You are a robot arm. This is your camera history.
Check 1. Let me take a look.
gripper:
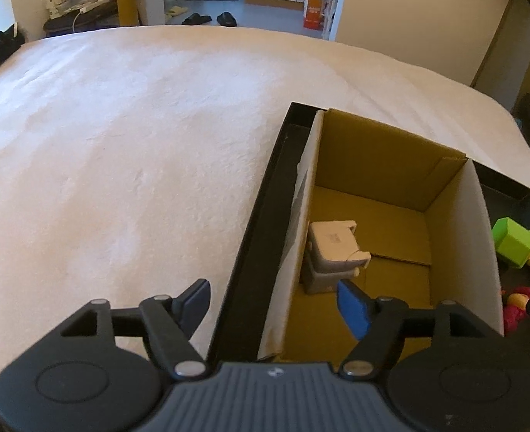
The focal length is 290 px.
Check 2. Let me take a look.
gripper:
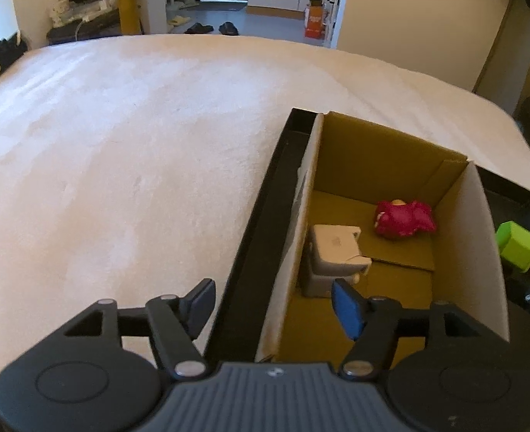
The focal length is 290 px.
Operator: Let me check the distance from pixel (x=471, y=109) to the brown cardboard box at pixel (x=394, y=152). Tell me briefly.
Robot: Close to 0.487 meters.
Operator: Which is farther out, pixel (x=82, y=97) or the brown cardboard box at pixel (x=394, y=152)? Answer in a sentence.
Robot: Pixel (x=82, y=97) sits farther back.
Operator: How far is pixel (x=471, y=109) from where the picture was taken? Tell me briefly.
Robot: About 0.502 meters from the camera.
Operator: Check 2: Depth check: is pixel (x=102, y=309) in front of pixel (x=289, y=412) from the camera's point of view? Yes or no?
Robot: no
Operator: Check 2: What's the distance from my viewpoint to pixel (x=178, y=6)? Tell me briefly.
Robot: Around 2.298 meters.
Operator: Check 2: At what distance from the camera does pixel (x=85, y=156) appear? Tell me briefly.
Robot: Close to 0.323 meters.
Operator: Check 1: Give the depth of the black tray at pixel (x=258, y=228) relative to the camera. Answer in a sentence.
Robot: I'd say 0.264 meters.
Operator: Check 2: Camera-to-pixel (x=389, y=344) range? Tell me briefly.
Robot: Roughly 0.069 meters from the viewpoint.
